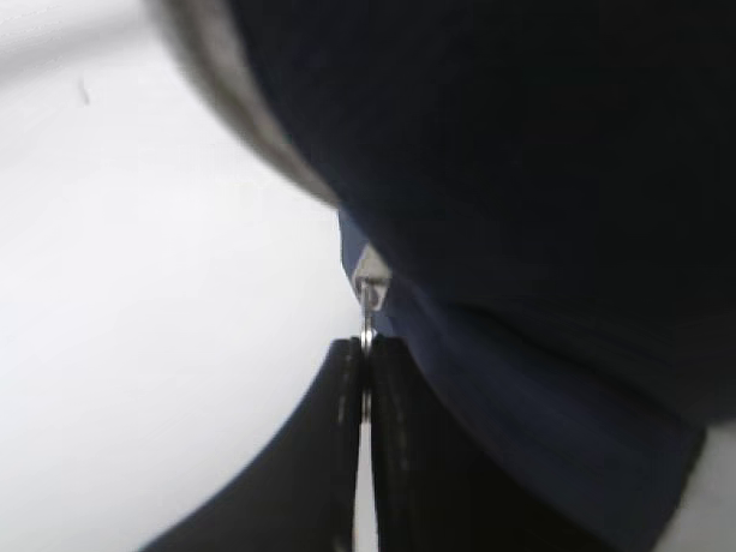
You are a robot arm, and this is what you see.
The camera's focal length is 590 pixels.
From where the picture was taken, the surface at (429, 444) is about 8.1 centimetres away.
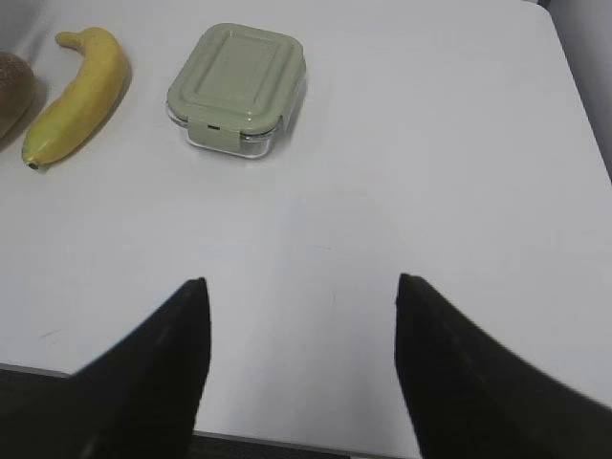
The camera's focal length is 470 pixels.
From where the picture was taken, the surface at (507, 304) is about 38.1 centimetres away.
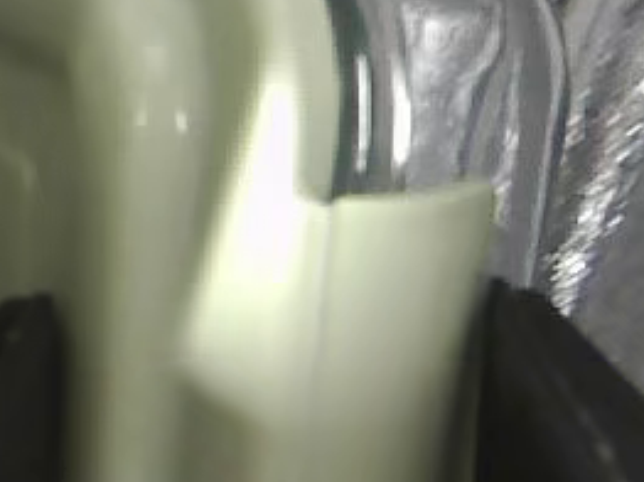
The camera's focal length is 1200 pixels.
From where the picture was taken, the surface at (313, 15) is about 10.0 centimetres away.
